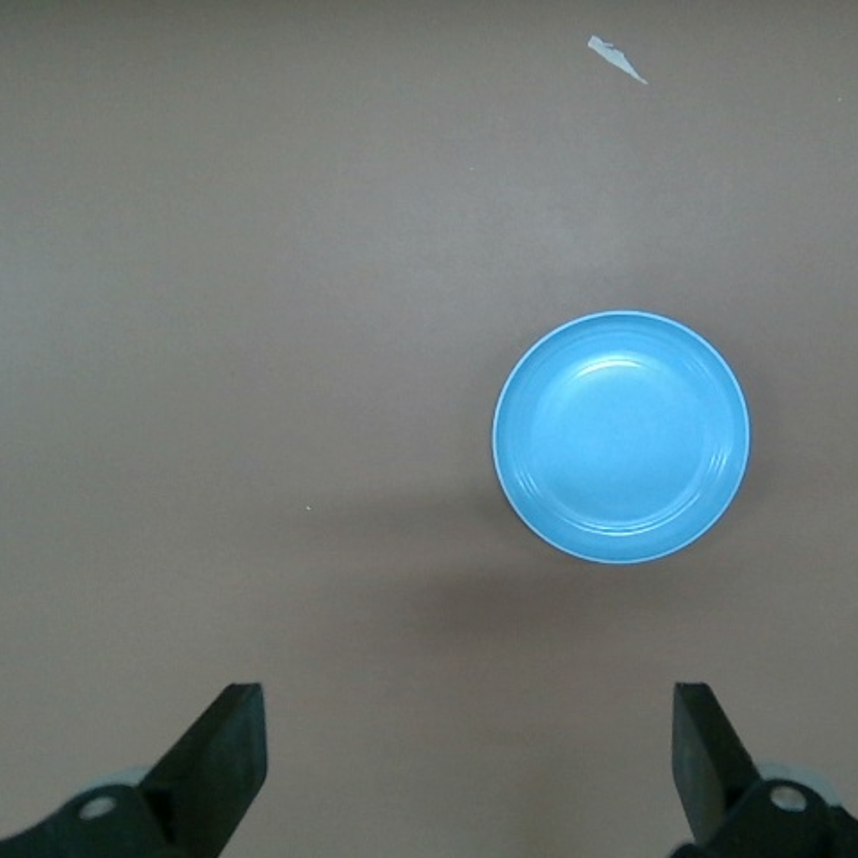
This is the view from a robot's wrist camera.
Planning a pinch grasp on the blue plate at (622, 412): how wide is it?
Roughly 196 millimeters.
